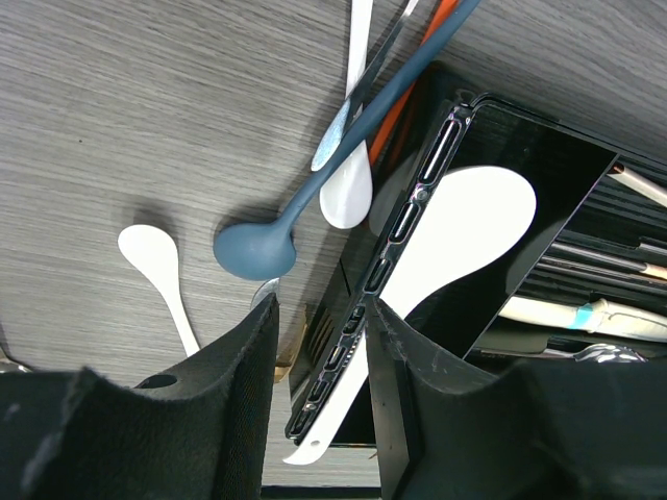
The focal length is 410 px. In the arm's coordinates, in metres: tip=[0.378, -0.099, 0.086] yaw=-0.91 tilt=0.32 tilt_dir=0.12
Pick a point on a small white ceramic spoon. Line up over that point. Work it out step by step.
Small white ceramic spoon: pixel (149, 249)
Going straight down, the gripper lands at: (305, 218)
Error right in the image ≈ -0.076 m
Error up in the image ≈ -0.012 m
Image right, in the arm's axes = (cos(yaw), sin(yaw)) = (cos(-0.91), sin(-0.91)) = (0.614, -0.790)
Image up, in the arm's axes = (-sin(yaw), cos(yaw)) = (0.790, 0.614)
Move = error right × image right + error up × image up = -0.076 × (0.614, -0.790) + (-0.012) × (0.790, 0.614) = (-0.056, 0.053) m
Goal = tip + move = (0.378, -0.099) + (-0.056, 0.053) = (0.322, -0.046) m
Distance to move = √((-0.056)² + 0.053²) = 0.077 m
Lined up already (within 0.02 m)? 0.077 ≥ 0.02, so no
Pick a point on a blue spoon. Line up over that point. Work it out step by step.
Blue spoon: pixel (257, 252)
Going straight down, the gripper lands at: (305, 218)
Error right in the image ≈ -0.024 m
Error up in the image ≈ -0.017 m
Image right, in the arm's axes = (cos(yaw), sin(yaw)) = (cos(-0.91), sin(-0.91)) = (0.614, -0.790)
Image up, in the arm's axes = (-sin(yaw), cos(yaw)) = (0.790, 0.614)
Move = error right × image right + error up × image up = -0.024 × (0.614, -0.790) + (-0.017) × (0.790, 0.614) = (-0.028, 0.009) m
Goal = tip + move = (0.378, -0.099) + (-0.028, 0.009) = (0.350, -0.090) m
Distance to move = √((-0.028)² + 0.009²) = 0.029 m
Lined up already (within 0.02 m)? 0.029 ≥ 0.02, so no
